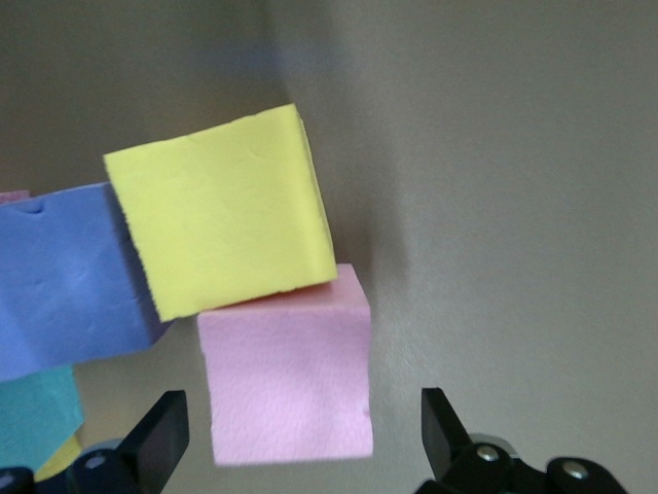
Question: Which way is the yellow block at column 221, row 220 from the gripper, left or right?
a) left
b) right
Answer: a

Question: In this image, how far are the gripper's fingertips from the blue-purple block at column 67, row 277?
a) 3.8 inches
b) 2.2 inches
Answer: a

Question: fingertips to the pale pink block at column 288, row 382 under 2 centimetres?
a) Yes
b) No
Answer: b

